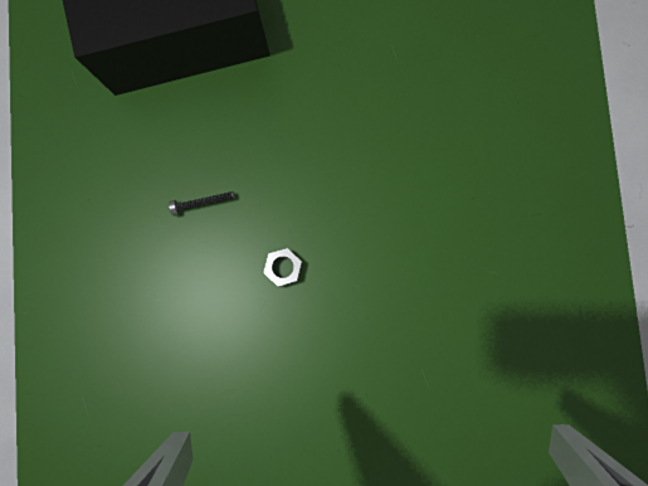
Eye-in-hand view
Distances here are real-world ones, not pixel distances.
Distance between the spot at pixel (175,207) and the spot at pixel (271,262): 2.2 inches
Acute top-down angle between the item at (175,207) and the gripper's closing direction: 12 deg
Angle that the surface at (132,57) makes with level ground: 90 deg
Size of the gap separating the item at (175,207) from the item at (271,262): 1.3 inches
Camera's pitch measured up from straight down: 9 deg
